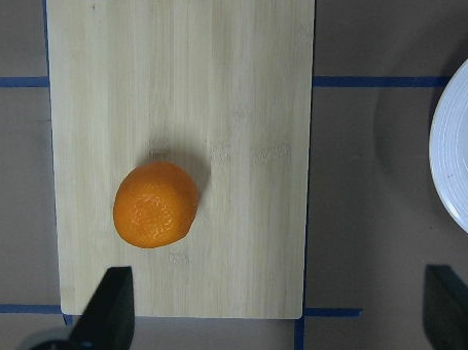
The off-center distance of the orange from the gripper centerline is 7.9 cm to the left.
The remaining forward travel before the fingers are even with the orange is 22.8 cm.
